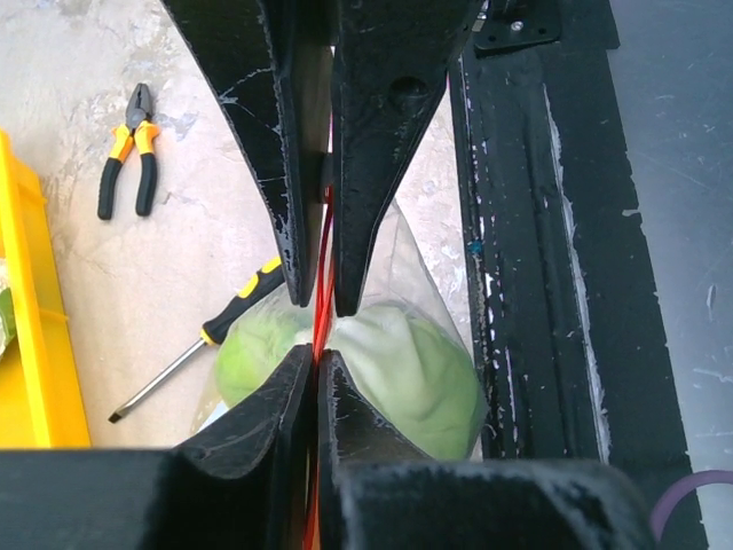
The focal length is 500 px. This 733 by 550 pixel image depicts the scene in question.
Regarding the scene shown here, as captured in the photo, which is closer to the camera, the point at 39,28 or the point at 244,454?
the point at 244,454

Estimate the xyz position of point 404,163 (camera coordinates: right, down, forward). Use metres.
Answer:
(0.008, -0.024, 0.108)

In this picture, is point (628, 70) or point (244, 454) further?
point (628, 70)

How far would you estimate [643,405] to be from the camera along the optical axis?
1.051ft

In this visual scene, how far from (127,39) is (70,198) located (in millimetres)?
189

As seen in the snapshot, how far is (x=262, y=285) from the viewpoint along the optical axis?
1.193ft

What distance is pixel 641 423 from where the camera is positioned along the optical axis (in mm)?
317

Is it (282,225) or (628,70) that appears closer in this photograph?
(282,225)

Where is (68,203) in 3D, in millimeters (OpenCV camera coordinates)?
(-282, -68, 450)

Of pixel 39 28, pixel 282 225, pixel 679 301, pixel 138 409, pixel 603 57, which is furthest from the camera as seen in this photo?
pixel 39 28

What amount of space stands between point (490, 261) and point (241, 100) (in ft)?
0.973

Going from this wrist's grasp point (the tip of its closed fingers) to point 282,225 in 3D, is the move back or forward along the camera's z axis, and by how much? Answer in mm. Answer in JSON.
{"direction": "back", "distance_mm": 23}

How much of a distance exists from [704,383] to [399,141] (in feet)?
1.032

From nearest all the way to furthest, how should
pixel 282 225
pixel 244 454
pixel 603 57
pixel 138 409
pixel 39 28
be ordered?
pixel 244 454 < pixel 282 225 < pixel 138 409 < pixel 603 57 < pixel 39 28

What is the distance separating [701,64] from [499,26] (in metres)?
0.157

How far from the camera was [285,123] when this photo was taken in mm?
103

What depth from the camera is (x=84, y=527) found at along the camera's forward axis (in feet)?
0.093

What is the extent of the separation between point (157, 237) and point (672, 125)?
1.383ft

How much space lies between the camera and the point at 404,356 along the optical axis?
0.195 meters

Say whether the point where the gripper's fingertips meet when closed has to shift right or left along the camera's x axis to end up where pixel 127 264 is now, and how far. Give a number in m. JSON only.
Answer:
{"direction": "left", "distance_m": 0.193}

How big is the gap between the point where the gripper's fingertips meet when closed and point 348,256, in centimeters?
3.7

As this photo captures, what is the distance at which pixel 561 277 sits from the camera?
355 millimetres

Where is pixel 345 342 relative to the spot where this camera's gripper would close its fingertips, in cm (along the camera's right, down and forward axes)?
(0.6, 0.1, 4.8)

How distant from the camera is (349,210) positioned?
11.8 cm

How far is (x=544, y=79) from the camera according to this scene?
1.337ft

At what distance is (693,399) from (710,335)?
0.144ft

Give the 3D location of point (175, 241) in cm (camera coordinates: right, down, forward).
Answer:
(-16.5, -2.9, 41.9)
